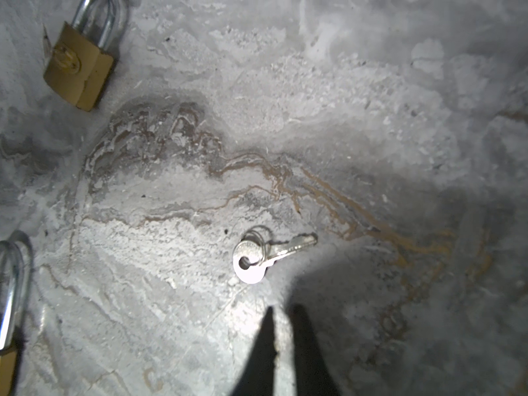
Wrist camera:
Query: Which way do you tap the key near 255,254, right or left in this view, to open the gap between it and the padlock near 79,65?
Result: right
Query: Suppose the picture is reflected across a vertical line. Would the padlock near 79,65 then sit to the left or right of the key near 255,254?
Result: right
